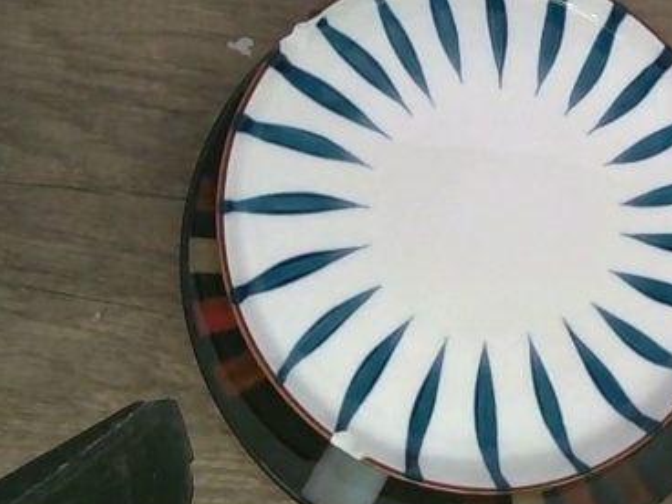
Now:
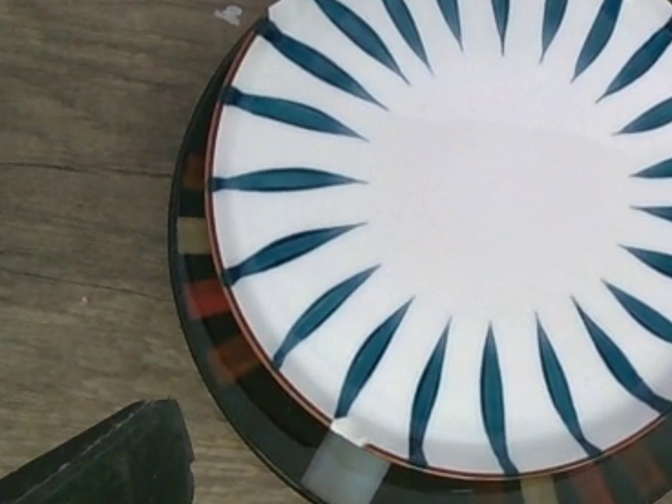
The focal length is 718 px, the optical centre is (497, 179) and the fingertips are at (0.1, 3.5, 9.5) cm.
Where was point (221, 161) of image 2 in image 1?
[232, 185]
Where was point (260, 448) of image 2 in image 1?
[262, 459]
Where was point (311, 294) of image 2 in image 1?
[314, 313]
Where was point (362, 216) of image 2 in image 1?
[364, 239]
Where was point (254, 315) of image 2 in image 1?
[260, 331]
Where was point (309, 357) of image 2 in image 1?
[312, 372]
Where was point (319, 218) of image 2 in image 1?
[323, 241]
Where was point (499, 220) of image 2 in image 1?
[495, 244]
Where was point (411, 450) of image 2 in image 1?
[408, 463]
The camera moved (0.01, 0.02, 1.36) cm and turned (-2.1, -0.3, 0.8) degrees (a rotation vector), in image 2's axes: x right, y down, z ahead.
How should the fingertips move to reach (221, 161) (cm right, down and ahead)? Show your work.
In image 1: (232, 185)
Lens distortion: small
Without the rotation = (232, 185) rotated by (2.1, 0.3, -0.8) degrees = (236, 162)
Shift in x = 236 - 221 = 15 px
Pixels from centre = 236 - 497 = -261 px
Depth = (focal length * move right - pixels from centre * move ahead) / shift = (718 * 0.01 - (-261) * 1.36) / 15 = (7.18 - (-354.96)) / 15 = 362.14 / 15 = 24.1 cm
Right of the camera = (x - centre x) * depth / focal length = (221 - 497) * 24.1 / 718 = -9.3 cm
Down from the camera = (y - centre y) * depth / focal length = (161 - 179) * 24.1 / 718 = -0.6 cm
Offset = (right, down, depth) - fingertips = (-9.3, -0.6, 24.1) - (0.1, 3.5, 9.5) = (-9.4, -4.1, 14.6) cm
If I closed now, would that point be between the fingertips? no
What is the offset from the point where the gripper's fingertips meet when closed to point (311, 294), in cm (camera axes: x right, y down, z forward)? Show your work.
In image 1: (314, 313)
Lens distortion: small
Without the rotation = (314, 313) rotated by (2.1, 0.3, -0.8) degrees = (321, 288)
Shift in x = 321 - 311 = 10 px
Pixels from centre = 321 - 497 = -176 px
Depth = (focal length * move right - pixels from centre * move ahead) / shift = (718 * 0.01 - (-176) * 1.36) / 10 = (7.18 - (-239.36)) / 10 = 246.54 / 10 = 24.7 cm
Right of the camera = (x - centre x) * depth / focal length = (311 - 497) * 24.7 / 718 = -6.4 cm
Down from the camera = (y - centre y) * depth / focal length = (294 - 179) * 24.7 / 718 = 4.0 cm
Offset = (right, down, depth) - fingertips = (-6.4, 4.0, 24.7) - (0.1, 3.5, 9.5) = (-6.5, 0.5, 15.2) cm
If I closed now, would that point be between the fingertips? no
